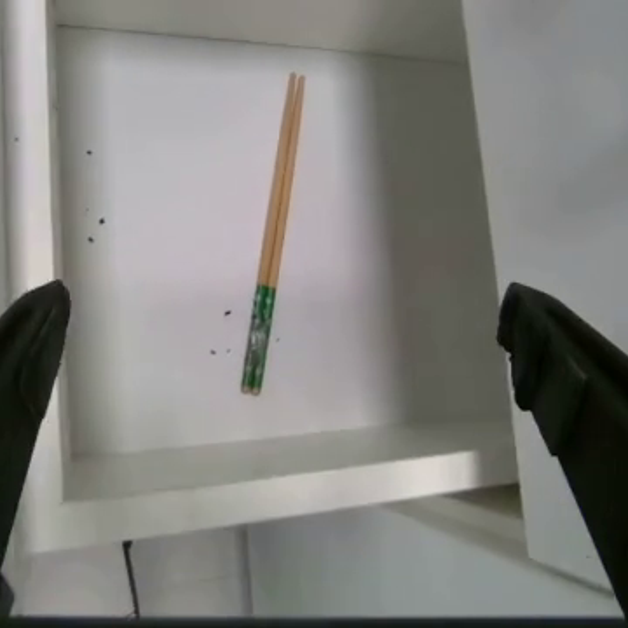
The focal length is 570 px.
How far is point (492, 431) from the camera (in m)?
0.34
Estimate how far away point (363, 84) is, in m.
0.41
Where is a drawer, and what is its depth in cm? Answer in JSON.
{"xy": [140, 84], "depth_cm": 38.4}
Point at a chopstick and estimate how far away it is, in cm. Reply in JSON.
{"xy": [295, 86], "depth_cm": 40.4}
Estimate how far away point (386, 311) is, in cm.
39.9
